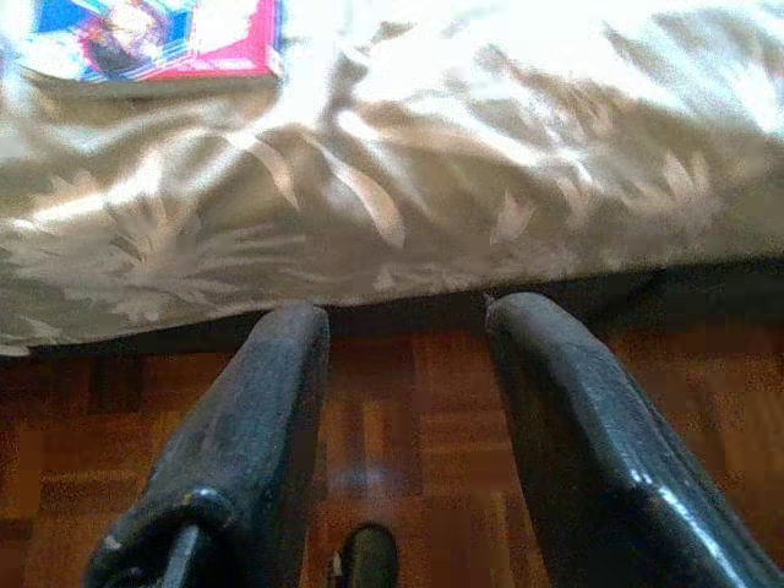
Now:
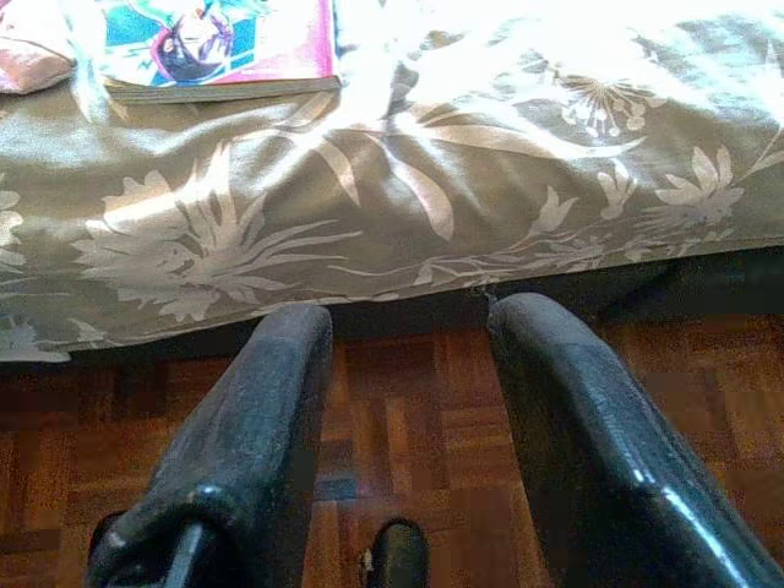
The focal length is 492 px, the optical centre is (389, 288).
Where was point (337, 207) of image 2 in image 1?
[276, 211]
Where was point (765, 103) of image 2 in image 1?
[743, 107]
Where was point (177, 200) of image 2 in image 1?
[104, 201]
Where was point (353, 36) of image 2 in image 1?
[298, 27]
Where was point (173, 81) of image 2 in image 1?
[103, 75]
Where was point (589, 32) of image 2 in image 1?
[553, 26]
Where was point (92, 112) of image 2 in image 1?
[18, 106]
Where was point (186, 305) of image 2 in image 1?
[138, 305]
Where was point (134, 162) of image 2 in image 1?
[61, 160]
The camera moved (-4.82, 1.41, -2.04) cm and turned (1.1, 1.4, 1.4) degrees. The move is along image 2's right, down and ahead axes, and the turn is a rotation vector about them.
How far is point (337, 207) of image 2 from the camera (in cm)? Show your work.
Match in image 1: (276, 211)
Lens distortion: small
Without the rotation = (276, 211) rotated by (-1.1, -1.4, -1.4) degrees = (262, 223)
Disparity in x = 262 - 337 = -75 px
Pixels from centre = 262 - 389 = -127 px
Depth = (focal length * move right - pixels from centre * move ahead) / disparity = (492 * (-4.82) - (-127) * (-2.04)) / (-75) = (-2371.44 - 259.08) / (-75) = -2630.52 / (-75) = 35.1 cm
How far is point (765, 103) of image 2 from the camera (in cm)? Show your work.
Match in image 1: (743, 107)
Lens distortion: small
Without the rotation = (743, 107) rotated by (-1.1, -1.4, -1.4) degrees = (718, 112)
Disparity in x = 718 - 765 = -47 px
Pixels from centre = 718 - 389 = 329 px
Depth = (focal length * move right - pixels from centre * move ahead) / disparity = (492 * (-4.82) - 329 * (-2.04)) / (-47) = (-2371.44 - (-671.16)) / (-47) = -1700.28 / (-47) = 36.2 cm
